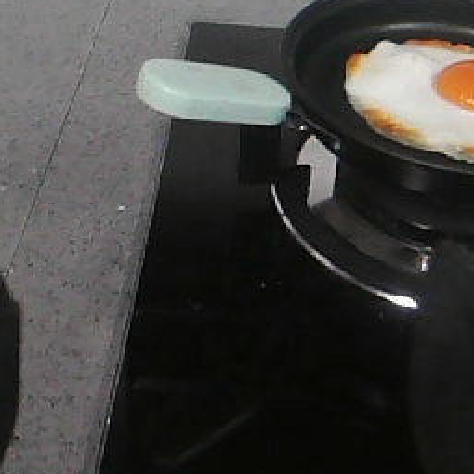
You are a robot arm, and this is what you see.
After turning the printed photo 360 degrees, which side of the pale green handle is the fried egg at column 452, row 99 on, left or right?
right
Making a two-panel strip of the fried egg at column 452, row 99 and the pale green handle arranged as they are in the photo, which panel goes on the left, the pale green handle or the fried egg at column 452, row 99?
the pale green handle
